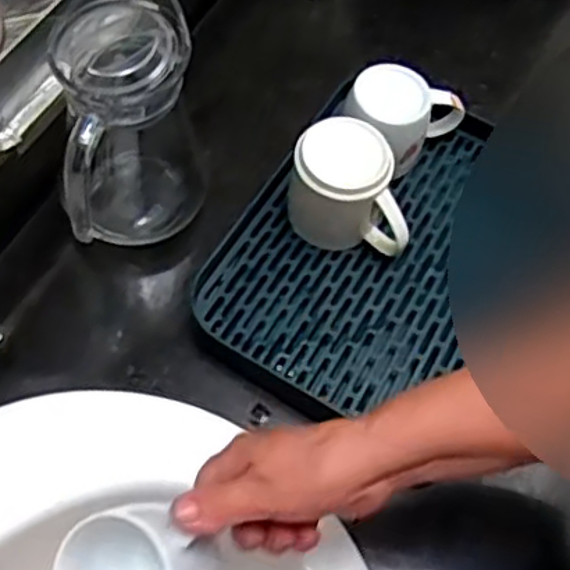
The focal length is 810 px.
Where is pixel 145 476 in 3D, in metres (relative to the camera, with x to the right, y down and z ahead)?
(-0.103, 0.138, 0.599)

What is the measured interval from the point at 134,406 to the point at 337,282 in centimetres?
19.6

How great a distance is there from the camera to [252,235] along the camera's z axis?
0.706 meters

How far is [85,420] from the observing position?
62.2cm

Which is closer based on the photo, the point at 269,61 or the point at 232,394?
the point at 232,394

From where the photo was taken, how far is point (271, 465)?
0.450 metres

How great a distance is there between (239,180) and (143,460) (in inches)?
11.13

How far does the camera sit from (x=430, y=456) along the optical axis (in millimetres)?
452

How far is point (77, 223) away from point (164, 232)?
0.366ft

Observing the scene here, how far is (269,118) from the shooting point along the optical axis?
80.1cm

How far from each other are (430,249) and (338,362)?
135mm

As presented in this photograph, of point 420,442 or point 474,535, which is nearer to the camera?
point 420,442

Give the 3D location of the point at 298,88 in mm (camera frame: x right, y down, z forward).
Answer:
(13, -203, 817)

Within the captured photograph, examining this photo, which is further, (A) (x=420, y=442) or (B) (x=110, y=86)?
(B) (x=110, y=86)

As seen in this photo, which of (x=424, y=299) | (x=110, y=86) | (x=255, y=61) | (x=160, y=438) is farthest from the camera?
(x=255, y=61)

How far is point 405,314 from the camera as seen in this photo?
678 mm

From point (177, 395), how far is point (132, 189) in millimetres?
194

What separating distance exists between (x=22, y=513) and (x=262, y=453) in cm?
22.8

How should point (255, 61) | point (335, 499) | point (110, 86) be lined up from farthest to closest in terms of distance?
point (255, 61) > point (110, 86) > point (335, 499)

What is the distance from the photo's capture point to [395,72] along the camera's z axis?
27.24 inches

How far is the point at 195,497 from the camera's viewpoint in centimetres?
45.5

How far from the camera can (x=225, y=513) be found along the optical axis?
0.447m

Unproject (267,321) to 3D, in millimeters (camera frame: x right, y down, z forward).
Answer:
(-15, 29, 665)
